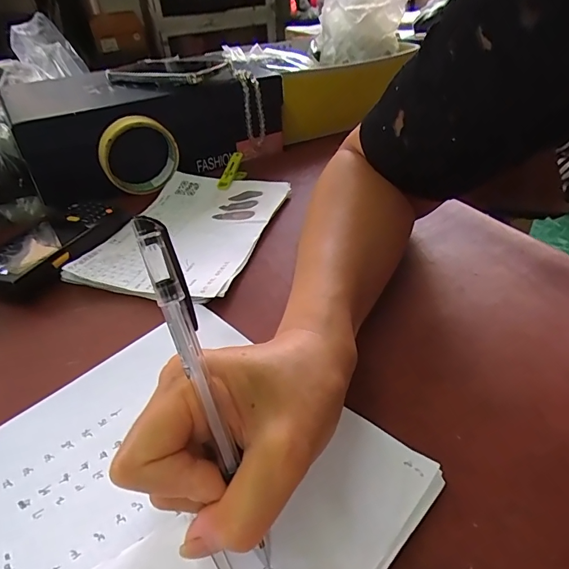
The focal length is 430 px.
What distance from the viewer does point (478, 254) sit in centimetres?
36.9

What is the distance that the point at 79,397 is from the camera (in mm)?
275

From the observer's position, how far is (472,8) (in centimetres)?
24.0

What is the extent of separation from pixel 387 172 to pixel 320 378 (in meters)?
0.192

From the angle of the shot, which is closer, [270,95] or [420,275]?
[420,275]

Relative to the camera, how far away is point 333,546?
19.9cm

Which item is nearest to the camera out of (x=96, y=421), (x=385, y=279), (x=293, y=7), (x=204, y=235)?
(x=96, y=421)

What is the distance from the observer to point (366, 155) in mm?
346

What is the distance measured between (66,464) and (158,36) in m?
2.342

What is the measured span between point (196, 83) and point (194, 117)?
3.9 centimetres

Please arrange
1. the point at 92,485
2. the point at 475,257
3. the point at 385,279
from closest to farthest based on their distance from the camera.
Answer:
the point at 92,485 → the point at 385,279 → the point at 475,257

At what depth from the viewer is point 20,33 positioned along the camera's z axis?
2.030 feet

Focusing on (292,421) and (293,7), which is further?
(293,7)

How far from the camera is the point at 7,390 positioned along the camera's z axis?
0.957 ft

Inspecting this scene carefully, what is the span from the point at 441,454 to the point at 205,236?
0.934 feet

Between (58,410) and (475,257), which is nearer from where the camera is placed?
(58,410)

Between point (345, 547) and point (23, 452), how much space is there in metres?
0.186

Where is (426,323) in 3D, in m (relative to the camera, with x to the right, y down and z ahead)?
(0.104, 0.029, 0.311)

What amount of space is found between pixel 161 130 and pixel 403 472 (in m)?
0.437

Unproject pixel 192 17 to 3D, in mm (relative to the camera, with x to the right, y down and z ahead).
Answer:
(-398, -1155, 1836)

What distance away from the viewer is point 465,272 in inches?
13.81

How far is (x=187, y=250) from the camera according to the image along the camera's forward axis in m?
0.397

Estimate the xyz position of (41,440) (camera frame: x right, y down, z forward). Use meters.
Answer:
(-0.143, 0.092, 0.250)
